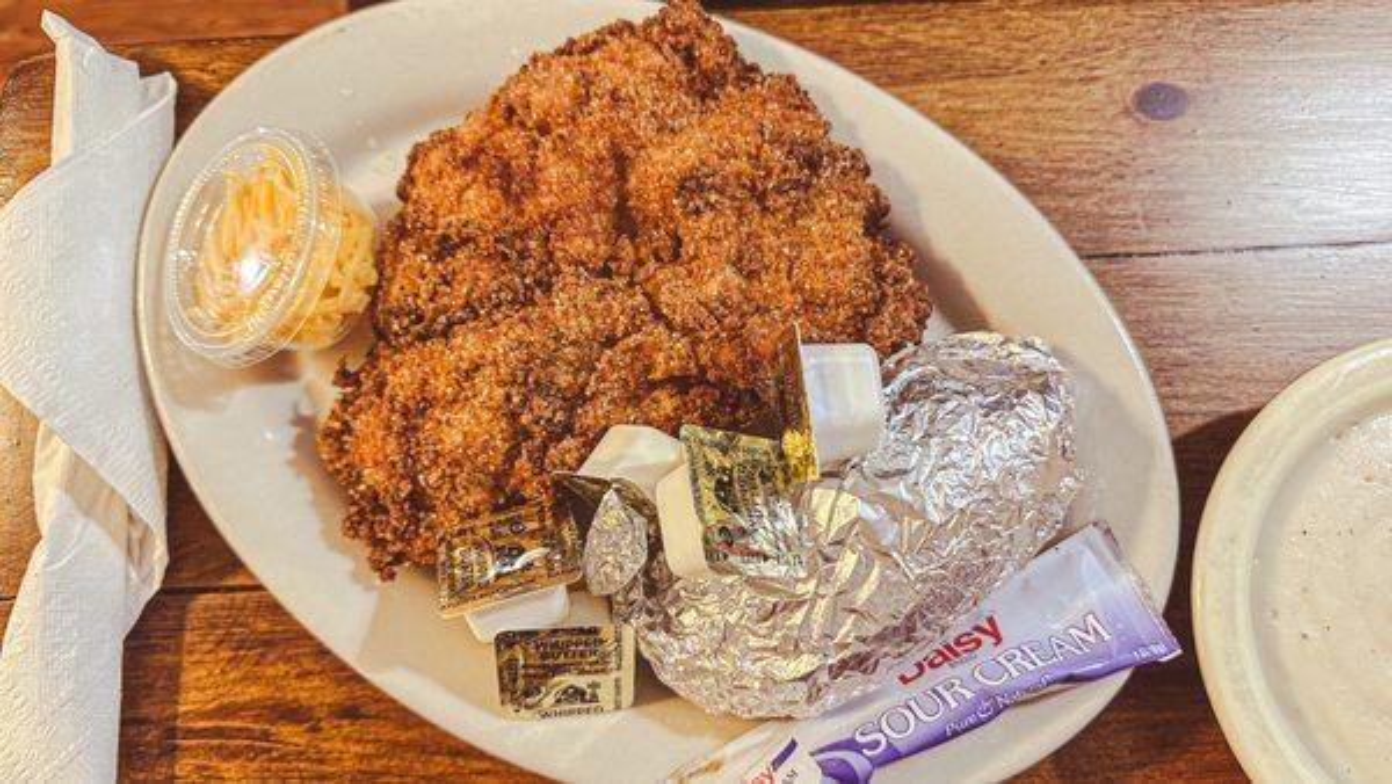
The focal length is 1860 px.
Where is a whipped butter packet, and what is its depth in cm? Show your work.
Pixel: (564, 671)
Opposite edges: (499, 676), (634, 664)
Apparent size = sqrt((634 - 499)^2 + (676 - 664)^2) = 136 px
Physical size ≈ 3.7 cm
Depth = focal length * physical size / apparent size = 1860 * 3.7 / 136 = 50.6 cm
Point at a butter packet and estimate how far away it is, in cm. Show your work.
Pixel: (794, 409)
Opposite edges: (787, 330), (801, 483)
Apparent size = sqrt((801 - 787)^2 + (483 - 330)^2) = 154 px
Physical size ≈ 4.0 cm
Depth = focal length * physical size / apparent size = 1860 * 4.0 / 154 = 48.3 cm
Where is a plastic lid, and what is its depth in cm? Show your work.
Pixel: (251, 247)
Opposite edges: (212, 360), (293, 133)
Apparent size = sqrt((293 - 212)^2 + (360 - 133)^2) = 241 px
Physical size ≈ 6.8 cm
Depth = focal length * physical size / apparent size = 1860 * 6.8 / 241 = 52.5 cm
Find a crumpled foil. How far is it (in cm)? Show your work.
Pixel: (887, 541)
Opposite edges: (683, 694), (1068, 383)
Apparent size = sqrt((1068 - 683)^2 + (694 - 383)^2) = 495 px
Physical size ≈ 13.1 cm
Depth = focal length * physical size / apparent size = 1860 * 13.1 / 495 = 49.2 cm
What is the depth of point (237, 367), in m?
0.538
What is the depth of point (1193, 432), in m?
0.551
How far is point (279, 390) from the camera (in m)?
0.546
